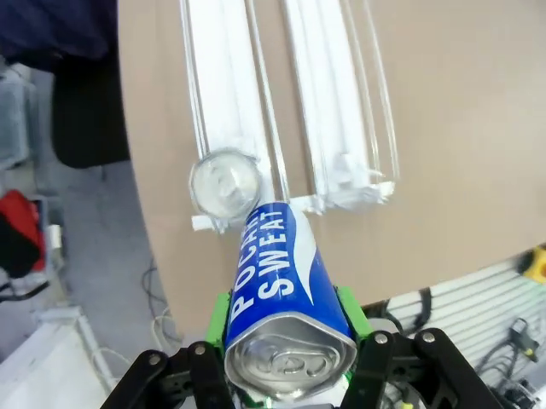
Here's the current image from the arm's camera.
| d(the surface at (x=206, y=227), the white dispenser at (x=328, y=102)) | 20.4 centimetres |
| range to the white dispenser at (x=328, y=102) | 34.1 centimetres |
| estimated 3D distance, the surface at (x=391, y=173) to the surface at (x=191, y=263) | 27.4 centimetres |
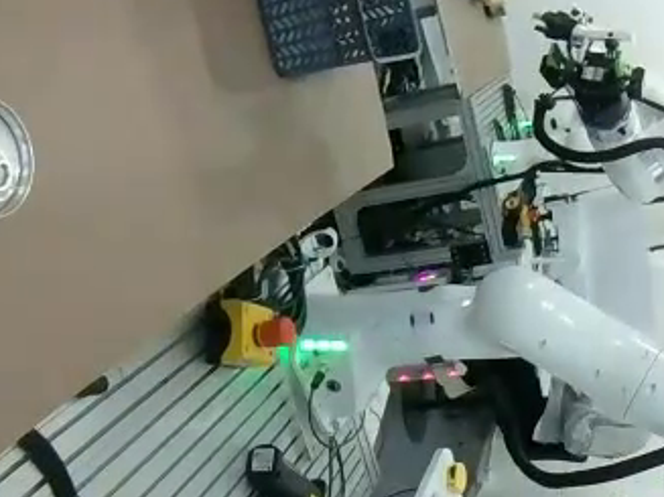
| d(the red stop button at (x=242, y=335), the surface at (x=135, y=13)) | 41.9 centimetres |
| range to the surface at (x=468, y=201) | 297.2 centimetres |
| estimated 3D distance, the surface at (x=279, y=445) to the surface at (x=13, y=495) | 47.8 centimetres |
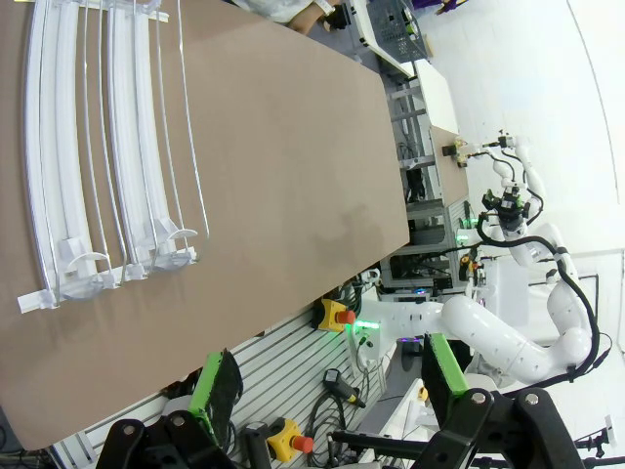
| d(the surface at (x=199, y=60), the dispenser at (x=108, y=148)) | 22.5 centimetres |
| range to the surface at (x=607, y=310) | 290.1 centimetres |
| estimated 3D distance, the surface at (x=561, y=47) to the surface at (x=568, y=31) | 21.6 centimetres |
